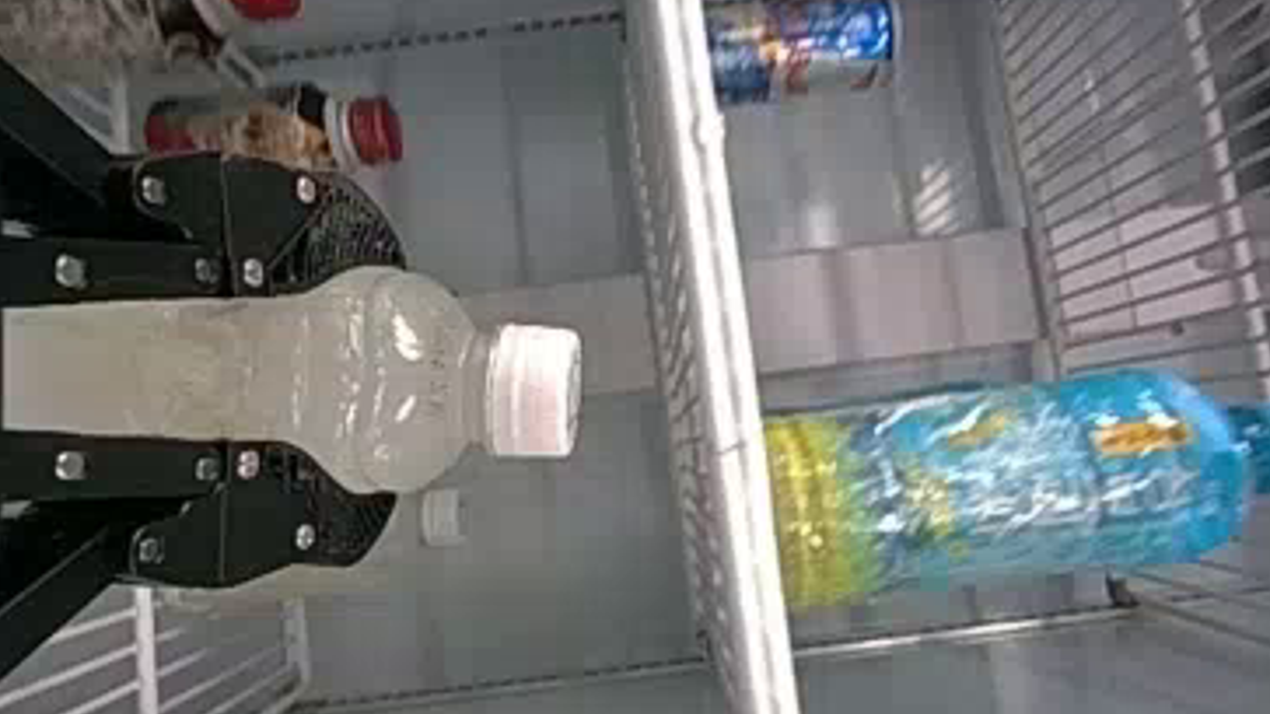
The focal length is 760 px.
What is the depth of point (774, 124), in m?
0.582
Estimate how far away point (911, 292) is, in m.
0.544
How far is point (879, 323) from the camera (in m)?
0.543
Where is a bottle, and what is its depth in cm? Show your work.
Location: (1093, 470)
Edges: (1049, 388), (1071, 568)
Apparent span = √((1071 - 1049)² + (568 - 388)²) = 181 px
Actual span ≈ 5.9 cm
Depth = focal length × actual span / apparent span = 760 × 5.9 / 181 = 24.8 cm
